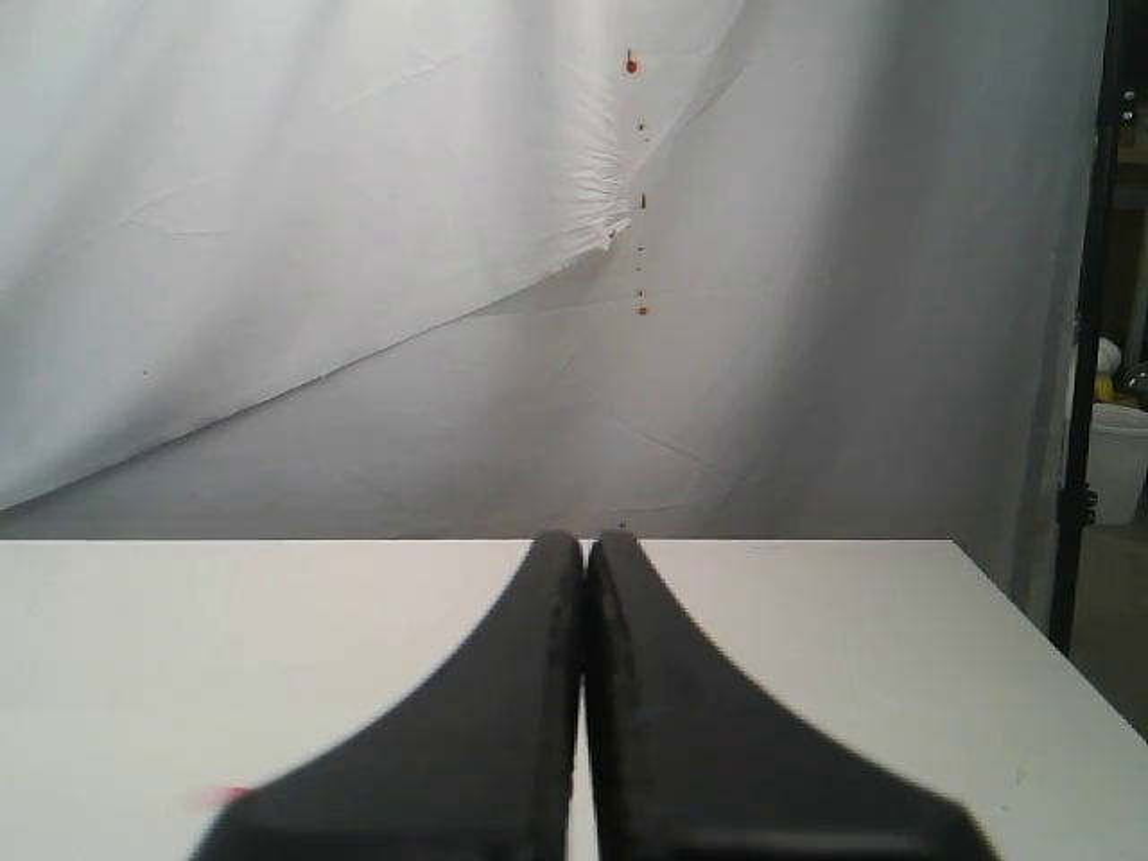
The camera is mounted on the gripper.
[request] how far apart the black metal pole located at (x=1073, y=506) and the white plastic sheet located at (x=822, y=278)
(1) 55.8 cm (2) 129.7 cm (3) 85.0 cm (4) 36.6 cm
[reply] (4)
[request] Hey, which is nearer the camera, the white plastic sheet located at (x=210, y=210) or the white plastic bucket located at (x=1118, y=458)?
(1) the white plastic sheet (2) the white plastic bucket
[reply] (1)
